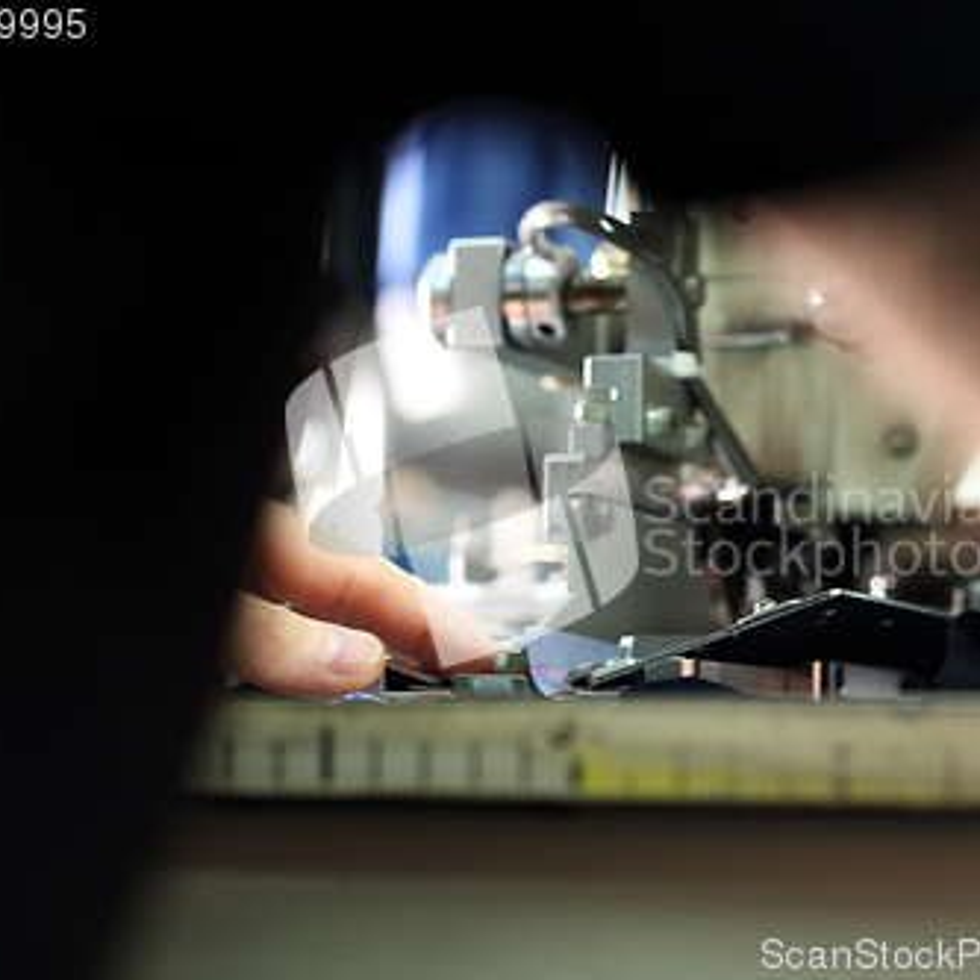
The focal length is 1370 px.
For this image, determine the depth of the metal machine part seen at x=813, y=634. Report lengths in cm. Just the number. 29.7
